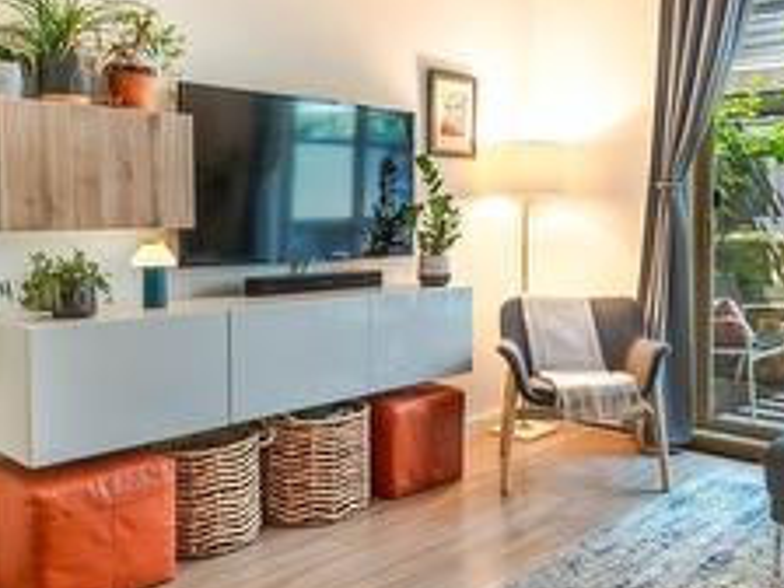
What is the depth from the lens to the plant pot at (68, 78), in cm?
248.8
